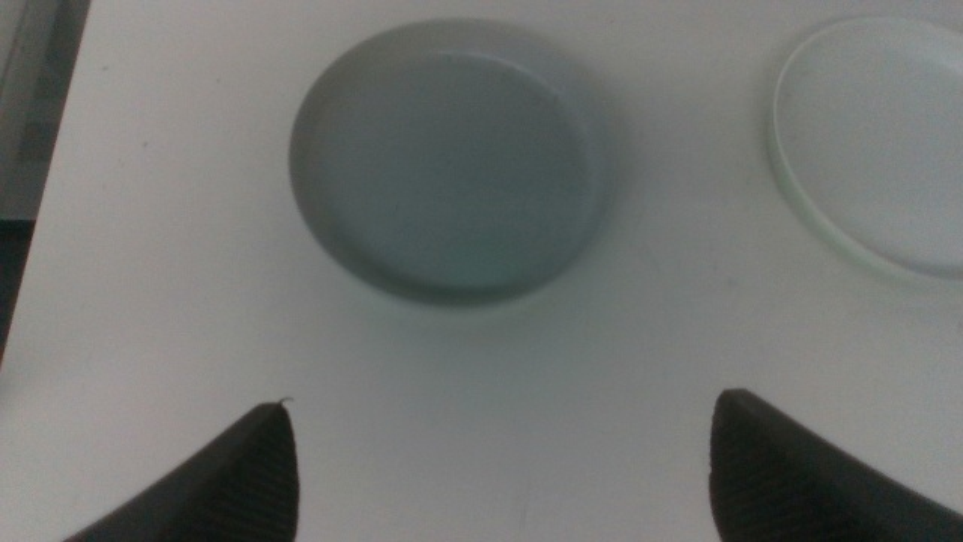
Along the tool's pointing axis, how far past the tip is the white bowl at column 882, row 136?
32.3 cm

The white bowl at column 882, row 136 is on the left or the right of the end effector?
right

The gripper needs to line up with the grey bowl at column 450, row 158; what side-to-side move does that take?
left 2.1 cm

